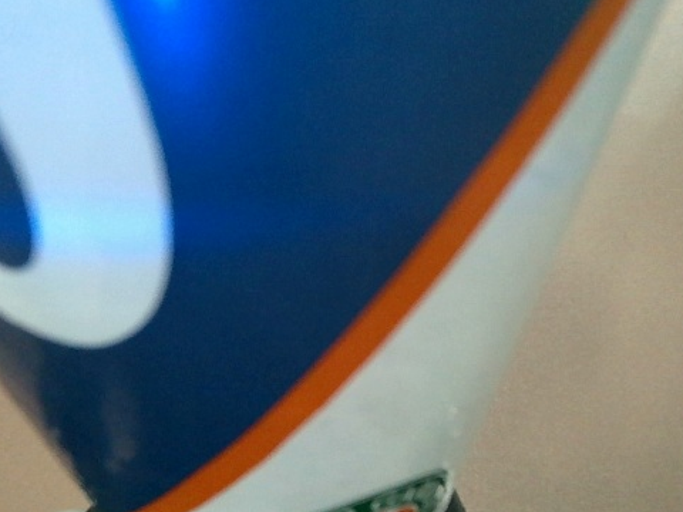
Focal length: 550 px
Comparing how far pixel <145, 420> and pixel <494, 369> are from the camera, the nearer is pixel <145, 420>.
Between pixel <460, 507> and pixel <6, 387>, the one that comes first in depth is pixel <6, 387>.
Pixel <145, 420> and pixel <460, 507> sit about 9cm from each other.
distance from pixel <6, 387> to pixel <246, 96> is roughly 6cm
Between pixel <481, 413> and pixel <246, 96>, the nearer to the camera turns out to be pixel <246, 96>.
From the lens, pixel <645, 411> is about 21cm away.
